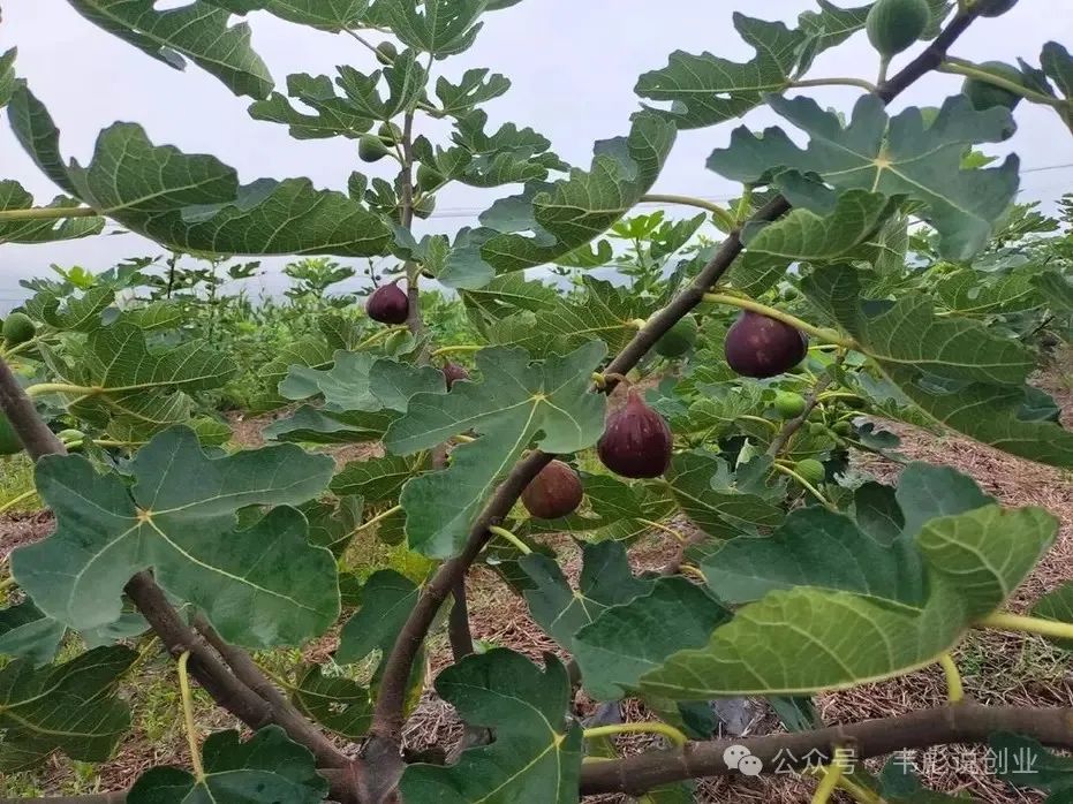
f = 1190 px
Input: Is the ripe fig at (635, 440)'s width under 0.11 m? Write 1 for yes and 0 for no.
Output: 1
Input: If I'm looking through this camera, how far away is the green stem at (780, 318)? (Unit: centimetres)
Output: 75.9 cm
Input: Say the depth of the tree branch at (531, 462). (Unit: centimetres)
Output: 77.5 cm
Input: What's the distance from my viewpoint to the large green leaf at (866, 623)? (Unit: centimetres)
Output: 54.8 cm
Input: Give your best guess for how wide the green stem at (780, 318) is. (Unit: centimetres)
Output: 0.6 cm
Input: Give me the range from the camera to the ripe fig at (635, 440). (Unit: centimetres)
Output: 79.4 cm
